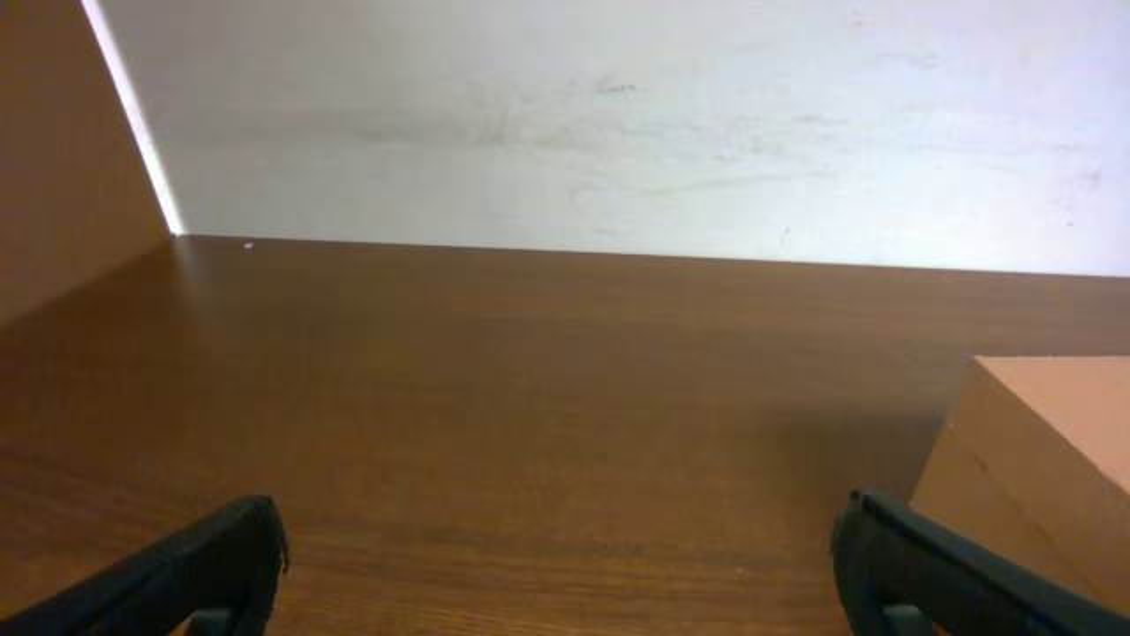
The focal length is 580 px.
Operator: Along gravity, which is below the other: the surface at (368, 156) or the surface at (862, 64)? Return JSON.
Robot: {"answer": "surface at (368, 156)"}
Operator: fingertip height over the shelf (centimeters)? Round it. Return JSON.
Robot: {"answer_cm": 17}
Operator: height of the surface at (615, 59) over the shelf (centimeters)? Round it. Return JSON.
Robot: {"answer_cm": 19}
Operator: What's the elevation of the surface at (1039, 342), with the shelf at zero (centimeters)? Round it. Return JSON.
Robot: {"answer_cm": 0}
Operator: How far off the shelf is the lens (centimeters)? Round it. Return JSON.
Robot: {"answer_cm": 25}
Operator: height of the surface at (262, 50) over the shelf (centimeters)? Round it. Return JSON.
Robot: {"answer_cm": 20}
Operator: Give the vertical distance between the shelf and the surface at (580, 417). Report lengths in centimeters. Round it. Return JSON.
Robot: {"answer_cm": 0}
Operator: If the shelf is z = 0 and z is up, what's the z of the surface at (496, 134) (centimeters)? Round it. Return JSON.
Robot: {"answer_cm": 12}
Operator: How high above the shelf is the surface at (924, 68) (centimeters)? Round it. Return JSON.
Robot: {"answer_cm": 19}
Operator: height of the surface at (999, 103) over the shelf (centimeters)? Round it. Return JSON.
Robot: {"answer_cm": 16}
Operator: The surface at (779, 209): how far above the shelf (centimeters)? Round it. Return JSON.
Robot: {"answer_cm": 5}
